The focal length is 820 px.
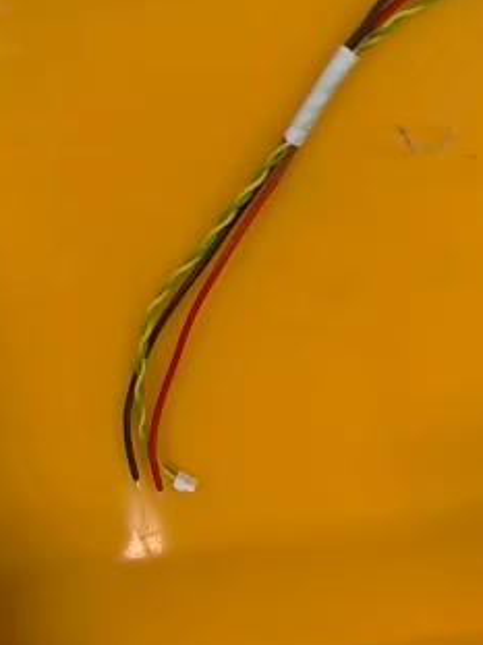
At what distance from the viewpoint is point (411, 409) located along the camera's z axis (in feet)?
0.69

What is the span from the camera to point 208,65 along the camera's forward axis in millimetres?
184

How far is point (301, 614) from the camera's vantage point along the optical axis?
237 mm

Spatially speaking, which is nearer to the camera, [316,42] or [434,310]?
[316,42]

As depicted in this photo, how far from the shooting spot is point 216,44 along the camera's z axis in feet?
0.60

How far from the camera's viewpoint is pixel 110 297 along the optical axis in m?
0.21

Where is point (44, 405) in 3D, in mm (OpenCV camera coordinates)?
(-53, 22, 219)

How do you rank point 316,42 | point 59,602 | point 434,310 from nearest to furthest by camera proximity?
1. point 316,42
2. point 434,310
3. point 59,602

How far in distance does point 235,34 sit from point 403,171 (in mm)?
49

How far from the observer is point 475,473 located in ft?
0.71

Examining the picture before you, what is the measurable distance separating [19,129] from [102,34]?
0.100 feet

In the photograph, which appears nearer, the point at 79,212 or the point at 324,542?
the point at 79,212

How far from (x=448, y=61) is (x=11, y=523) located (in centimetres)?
16.9

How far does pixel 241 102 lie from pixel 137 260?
0.05 metres

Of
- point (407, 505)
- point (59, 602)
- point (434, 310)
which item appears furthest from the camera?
point (59, 602)

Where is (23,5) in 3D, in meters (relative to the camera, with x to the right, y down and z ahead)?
(-0.050, -0.072, 0.183)

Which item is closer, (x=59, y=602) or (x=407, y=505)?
(x=407, y=505)

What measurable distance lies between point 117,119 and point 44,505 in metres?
0.11

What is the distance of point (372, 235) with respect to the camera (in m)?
0.20

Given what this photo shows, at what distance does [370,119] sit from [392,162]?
0.038 feet

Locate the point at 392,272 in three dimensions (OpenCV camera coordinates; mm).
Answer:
(37, -12, 199)

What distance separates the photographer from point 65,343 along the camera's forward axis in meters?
0.21

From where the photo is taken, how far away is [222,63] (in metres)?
0.18
